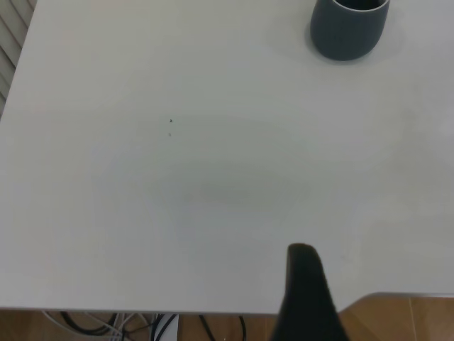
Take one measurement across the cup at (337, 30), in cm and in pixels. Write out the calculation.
Physical size ≈ 9.3 cm
Endpoints: (310, 30), (382, 30)
Size in the image = 382 - 310 = 72 px
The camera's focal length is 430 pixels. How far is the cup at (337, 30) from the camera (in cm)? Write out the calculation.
Depth = focal length · physical size / size in the image = 430 · 9.3 / 72 = 55.5 cm
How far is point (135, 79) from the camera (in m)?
0.588
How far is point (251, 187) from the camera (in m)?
0.523
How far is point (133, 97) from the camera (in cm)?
57.7
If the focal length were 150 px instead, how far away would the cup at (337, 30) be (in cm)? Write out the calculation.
Depth = focal length · physical size / size in the image = 150 · 9.3 / 72 = 19.4 cm
